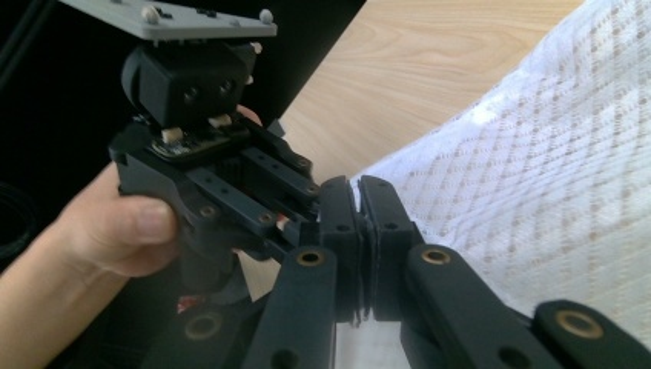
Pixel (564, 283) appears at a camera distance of 4.4 in.
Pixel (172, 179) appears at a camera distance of 4.8 in.
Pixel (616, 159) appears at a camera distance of 4.9 in.
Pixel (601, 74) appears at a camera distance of 5.1 in.
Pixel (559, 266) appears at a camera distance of 4.8 in.
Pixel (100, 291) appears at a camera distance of 8.7 in.
